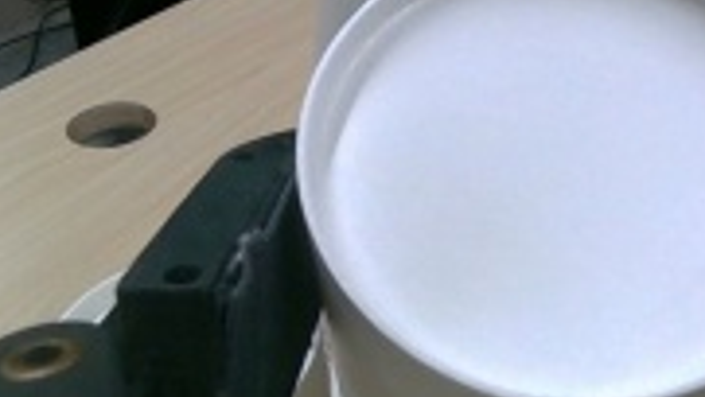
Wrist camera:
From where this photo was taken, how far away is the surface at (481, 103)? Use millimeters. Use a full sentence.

In this image, the depth of the surface at (481, 103) is roughly 89 millimeters.

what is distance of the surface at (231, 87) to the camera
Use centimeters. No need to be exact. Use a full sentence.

Seen from the camera, the surface at (231, 87) lies at a depth of 54 centimeters.

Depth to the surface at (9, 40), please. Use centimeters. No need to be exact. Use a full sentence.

The surface at (9, 40) sits 202 centimeters from the camera.

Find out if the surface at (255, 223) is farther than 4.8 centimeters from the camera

Yep

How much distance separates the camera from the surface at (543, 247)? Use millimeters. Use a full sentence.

Seen from the camera, the surface at (543, 247) lies at a depth of 82 millimeters.

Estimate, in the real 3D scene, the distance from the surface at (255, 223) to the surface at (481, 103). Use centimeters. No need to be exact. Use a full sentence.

The segment joining the surface at (255, 223) and the surface at (481, 103) has a length of 3 centimeters.

